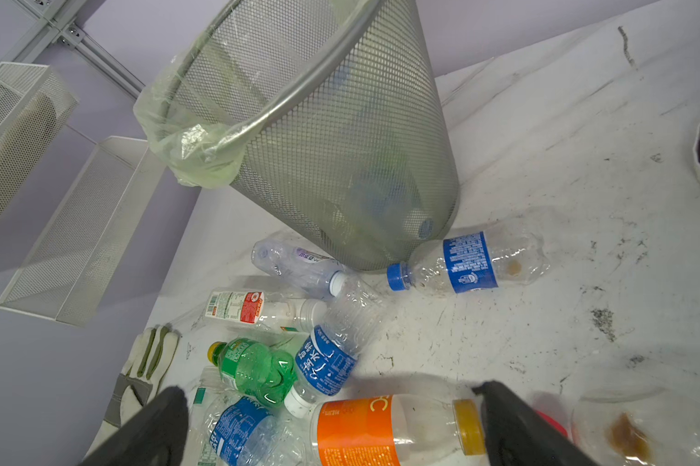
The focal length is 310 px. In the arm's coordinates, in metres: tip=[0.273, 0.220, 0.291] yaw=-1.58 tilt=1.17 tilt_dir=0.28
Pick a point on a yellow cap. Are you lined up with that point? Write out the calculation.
Yellow cap: pixel (470, 428)
Spot straight below the gripper: (492, 436)
Error right in the image ≈ -0.009 m
Error up in the image ≈ 0.004 m
Image right, in the arm's axes = (cos(yaw), sin(yaw)) = (cos(-1.58), sin(-1.58)) = (-0.009, -1.000)
Image up, in the arm's axes = (-sin(yaw), cos(yaw)) = (1.000, -0.009)
Move = error right * image right + error up * image up = -0.009 * (-0.009, -1.000) + 0.004 * (1.000, -0.009) = (0.004, 0.009) m
New position = tip + move = (0.273, 0.220) + (0.004, 0.009) = (0.277, 0.229) m
Length of the move = sqrt(0.004^2 + 0.009^2) = 0.010 m
Lined up (within 0.02 m)? 0.010 < 0.02, so yes
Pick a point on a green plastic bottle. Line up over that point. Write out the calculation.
Green plastic bottle: pixel (257, 368)
Spot straight below the gripper: (492, 436)
Error right in the image ≈ -0.246 m
Error up in the image ≈ 0.072 m
Image right, in the arm's axes = (cos(yaw), sin(yaw)) = (cos(-1.58), sin(-1.58)) = (-0.009, -1.000)
Image up, in the arm's axes = (-sin(yaw), cos(yaw)) = (1.000, -0.009)
Move = error right * image right + error up * image up = -0.246 * (-0.009, -1.000) + 0.072 * (1.000, -0.009) = (0.074, 0.245) m
New position = tip + move = (0.273, 0.220) + (0.074, 0.245) = (0.347, 0.465) m
Length of the move = sqrt(0.074^2 + 0.245^2) = 0.256 m
Lined up before moving (within 0.02 m)? 0.256 >= 0.02, so no
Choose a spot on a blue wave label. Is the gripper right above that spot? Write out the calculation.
Blue wave label: pixel (328, 356)
Spot straight below the gripper: (492, 436)
Error right in the image ≈ -0.137 m
Error up in the image ≈ 0.071 m
Image right, in the arm's axes = (cos(yaw), sin(yaw)) = (cos(-1.58), sin(-1.58)) = (-0.009, -1.000)
Image up, in the arm's axes = (-sin(yaw), cos(yaw)) = (1.000, -0.009)
Move = error right * image right + error up * image up = -0.137 * (-0.009, -1.000) + 0.071 * (1.000, -0.009) = (0.072, 0.136) m
New position = tip + move = (0.273, 0.220) + (0.072, 0.136) = (0.345, 0.356) m
Length of the move = sqrt(0.072^2 + 0.136^2) = 0.154 m
Lined up (within 0.02 m)? 0.154 >= 0.02, so no
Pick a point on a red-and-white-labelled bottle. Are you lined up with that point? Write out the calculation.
Red-and-white-labelled bottle: pixel (247, 308)
Spot straight below the gripper: (492, 436)
Error right in the image ≈ -0.269 m
Error up in the image ≈ 0.147 m
Image right, in the arm's axes = (cos(yaw), sin(yaw)) = (cos(-1.58), sin(-1.58)) = (-0.009, -1.000)
Image up, in the arm's axes = (-sin(yaw), cos(yaw)) = (1.000, -0.009)
Move = error right * image right + error up * image up = -0.269 * (-0.009, -1.000) + 0.147 * (1.000, -0.009) = (0.149, 0.268) m
New position = tip + move = (0.273, 0.220) + (0.149, 0.268) = (0.422, 0.488) m
Length of the move = sqrt(0.149^2 + 0.268^2) = 0.307 m
Lined up (within 0.02 m)? 0.307 >= 0.02, so no
